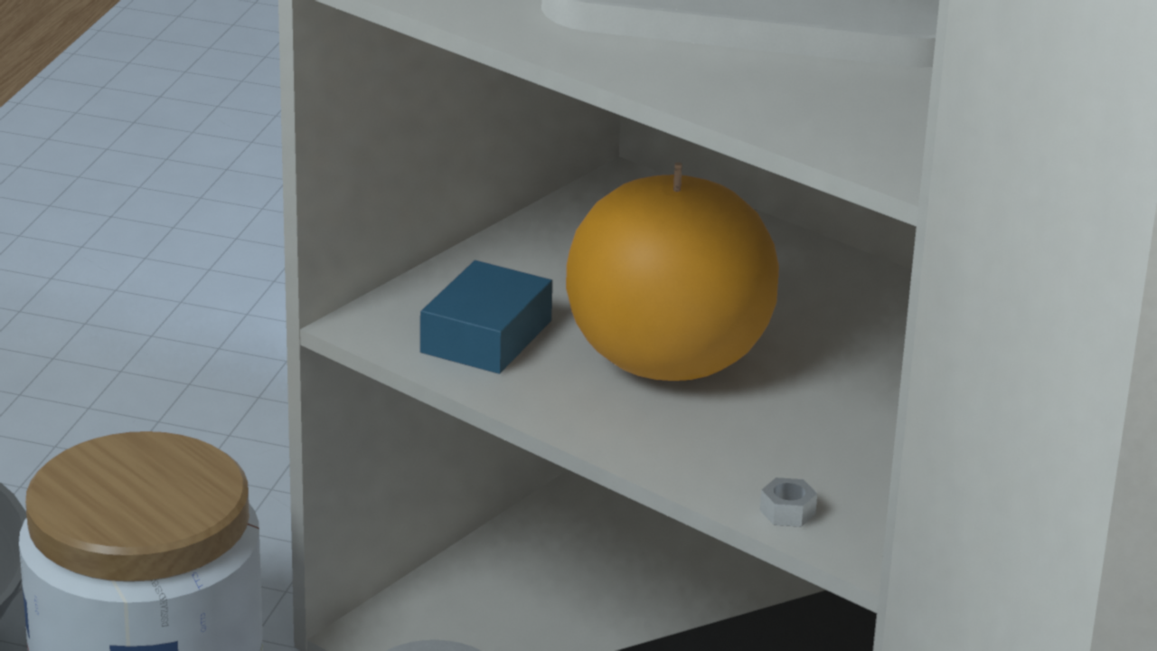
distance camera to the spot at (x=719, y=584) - 115.1 cm
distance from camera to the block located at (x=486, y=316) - 101.7 cm
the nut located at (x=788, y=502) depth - 93.6 cm
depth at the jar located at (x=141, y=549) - 100.9 cm
